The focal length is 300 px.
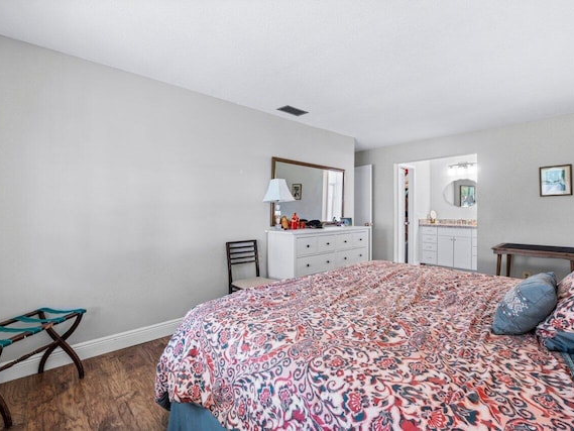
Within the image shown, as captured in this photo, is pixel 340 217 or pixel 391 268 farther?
pixel 340 217

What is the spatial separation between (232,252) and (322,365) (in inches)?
99.3

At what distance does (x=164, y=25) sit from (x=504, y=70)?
2732mm

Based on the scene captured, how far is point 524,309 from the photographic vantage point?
3.99 ft

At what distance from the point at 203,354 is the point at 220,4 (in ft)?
6.39

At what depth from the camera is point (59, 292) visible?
2429mm

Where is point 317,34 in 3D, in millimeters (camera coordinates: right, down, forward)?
(214, -1262, 2096)

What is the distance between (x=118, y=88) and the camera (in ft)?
8.82

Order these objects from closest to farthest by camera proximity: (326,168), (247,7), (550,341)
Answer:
(550,341), (247,7), (326,168)

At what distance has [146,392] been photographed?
204 centimetres

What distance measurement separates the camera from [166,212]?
296cm

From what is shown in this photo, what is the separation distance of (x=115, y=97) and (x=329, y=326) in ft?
8.68

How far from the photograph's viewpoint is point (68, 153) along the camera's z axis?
2.45 m

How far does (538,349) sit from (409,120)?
344 cm

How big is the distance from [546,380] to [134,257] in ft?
9.48

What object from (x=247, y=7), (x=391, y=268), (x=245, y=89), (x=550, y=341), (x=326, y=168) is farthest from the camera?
(x=326, y=168)

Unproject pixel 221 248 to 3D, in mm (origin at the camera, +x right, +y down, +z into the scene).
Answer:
(-721, 368, 3349)

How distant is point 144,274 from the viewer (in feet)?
9.35

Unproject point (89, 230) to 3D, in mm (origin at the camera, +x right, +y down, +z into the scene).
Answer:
(-1637, 126, 2544)

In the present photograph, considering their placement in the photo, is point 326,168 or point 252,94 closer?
point 252,94

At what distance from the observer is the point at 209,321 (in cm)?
145

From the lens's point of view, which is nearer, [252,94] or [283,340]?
[283,340]

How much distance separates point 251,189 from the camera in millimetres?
3616
